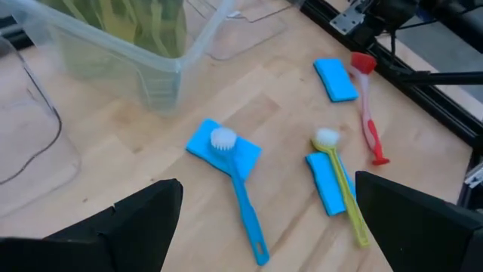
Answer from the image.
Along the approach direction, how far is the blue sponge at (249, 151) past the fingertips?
~25.9cm
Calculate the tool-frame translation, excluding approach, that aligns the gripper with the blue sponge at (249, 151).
left by 0.2cm, then down by 9.5cm
